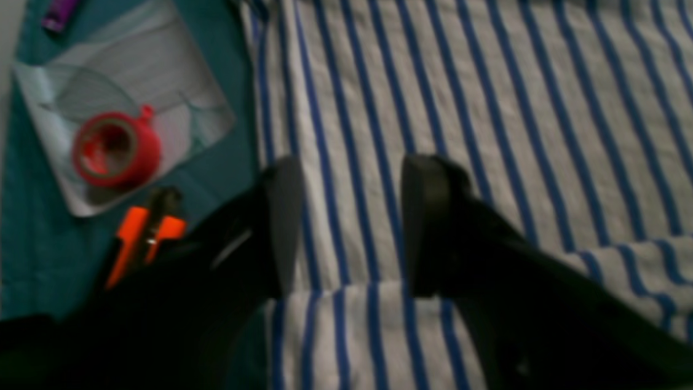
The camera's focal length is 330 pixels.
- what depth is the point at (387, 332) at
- Somewhere near 17.0cm.
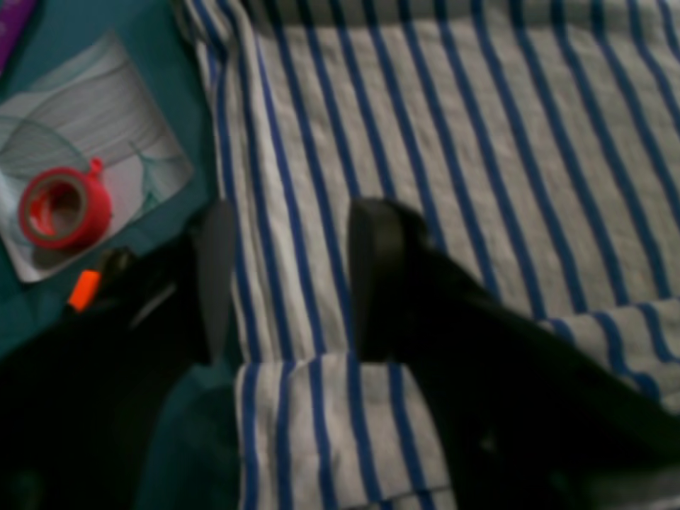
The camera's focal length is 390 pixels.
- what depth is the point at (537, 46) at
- Somewhere near 21.2cm.
